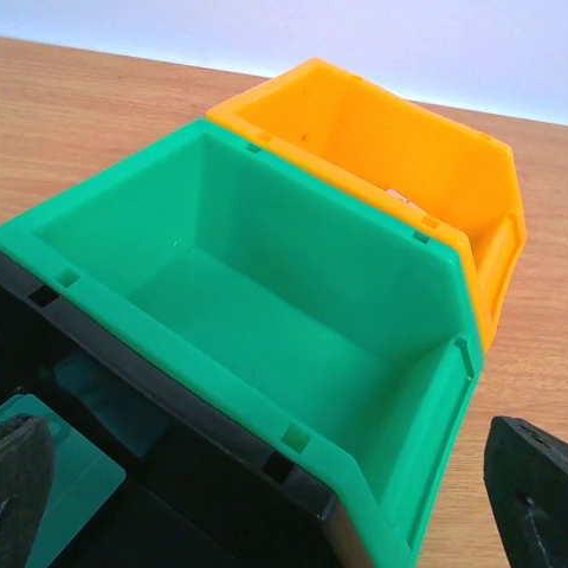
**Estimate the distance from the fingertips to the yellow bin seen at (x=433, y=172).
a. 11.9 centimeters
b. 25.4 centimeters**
b.

